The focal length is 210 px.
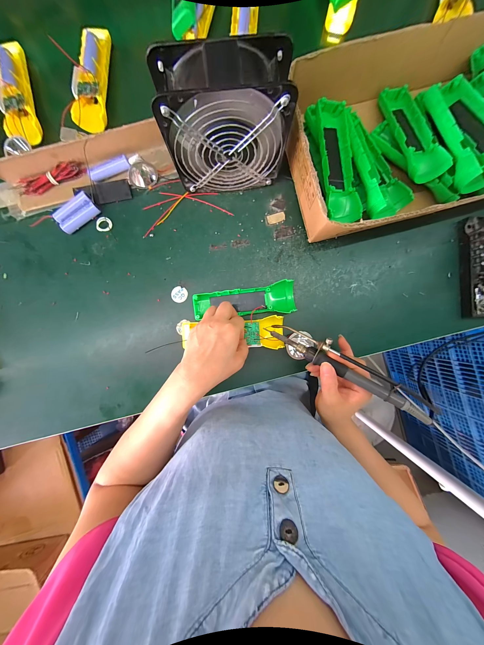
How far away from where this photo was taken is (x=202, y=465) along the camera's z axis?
20.6 centimetres

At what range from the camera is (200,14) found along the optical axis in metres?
0.328

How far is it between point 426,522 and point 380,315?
29.1 cm

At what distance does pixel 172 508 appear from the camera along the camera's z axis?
0.178m

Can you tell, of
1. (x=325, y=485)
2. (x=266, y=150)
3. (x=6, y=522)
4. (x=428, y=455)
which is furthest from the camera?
(x=428, y=455)

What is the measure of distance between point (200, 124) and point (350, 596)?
0.430 meters

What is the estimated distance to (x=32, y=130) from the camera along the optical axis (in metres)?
0.333

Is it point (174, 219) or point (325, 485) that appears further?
point (174, 219)

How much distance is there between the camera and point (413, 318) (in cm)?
34.8

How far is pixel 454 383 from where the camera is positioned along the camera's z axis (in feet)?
2.355

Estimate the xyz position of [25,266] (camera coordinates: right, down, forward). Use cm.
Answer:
(-36.0, -9.4, 34.3)

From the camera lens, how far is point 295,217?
347mm

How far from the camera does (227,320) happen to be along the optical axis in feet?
0.861

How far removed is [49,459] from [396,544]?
2.435 feet

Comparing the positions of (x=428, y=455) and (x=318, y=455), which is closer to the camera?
(x=318, y=455)

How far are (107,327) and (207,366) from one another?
223 mm

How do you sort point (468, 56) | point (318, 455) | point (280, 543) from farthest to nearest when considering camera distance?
point (468, 56)
point (318, 455)
point (280, 543)

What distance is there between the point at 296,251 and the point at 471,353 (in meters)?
0.718

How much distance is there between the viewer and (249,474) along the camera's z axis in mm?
198

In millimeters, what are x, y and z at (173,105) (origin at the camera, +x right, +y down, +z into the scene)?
(-69, -219, 208)

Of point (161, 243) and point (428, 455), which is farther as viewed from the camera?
point (428, 455)

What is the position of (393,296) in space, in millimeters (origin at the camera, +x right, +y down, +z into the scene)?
(256, -43, 348)

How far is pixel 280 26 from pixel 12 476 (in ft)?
4.322
